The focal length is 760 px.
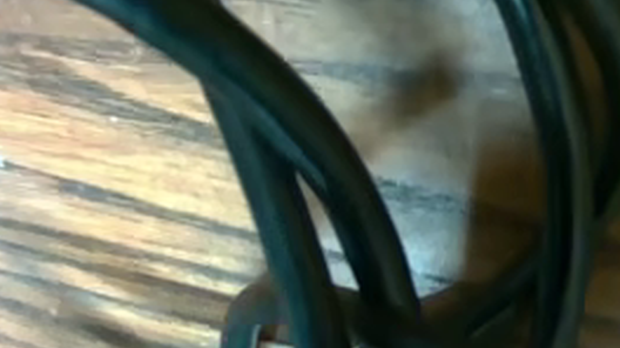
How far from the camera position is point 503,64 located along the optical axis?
0.070m

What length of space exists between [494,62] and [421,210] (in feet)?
0.059

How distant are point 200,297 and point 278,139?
0.040 meters

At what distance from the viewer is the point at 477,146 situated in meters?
0.074

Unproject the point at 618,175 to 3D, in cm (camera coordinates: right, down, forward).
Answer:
(2.9, 0.0, 6.8)

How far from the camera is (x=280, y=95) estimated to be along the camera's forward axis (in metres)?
0.063

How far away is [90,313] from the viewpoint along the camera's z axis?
4.23 inches

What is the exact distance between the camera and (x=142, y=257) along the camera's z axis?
0.099 meters

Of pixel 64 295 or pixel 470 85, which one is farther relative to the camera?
pixel 64 295

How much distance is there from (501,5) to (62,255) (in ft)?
0.219

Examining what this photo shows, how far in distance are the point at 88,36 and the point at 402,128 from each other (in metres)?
0.036

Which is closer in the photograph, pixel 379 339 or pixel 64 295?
pixel 379 339

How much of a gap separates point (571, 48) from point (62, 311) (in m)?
0.078

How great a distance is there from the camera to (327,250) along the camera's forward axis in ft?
0.282

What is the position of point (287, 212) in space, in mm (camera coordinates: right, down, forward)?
(-2, 3, 67)

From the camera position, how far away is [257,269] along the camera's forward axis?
0.303 ft

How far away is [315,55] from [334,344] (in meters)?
0.029

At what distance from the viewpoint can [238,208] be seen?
0.090 metres

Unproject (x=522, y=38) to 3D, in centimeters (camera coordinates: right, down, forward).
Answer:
(1.9, -1.2, 6.6)

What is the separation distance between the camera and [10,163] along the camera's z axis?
0.101m
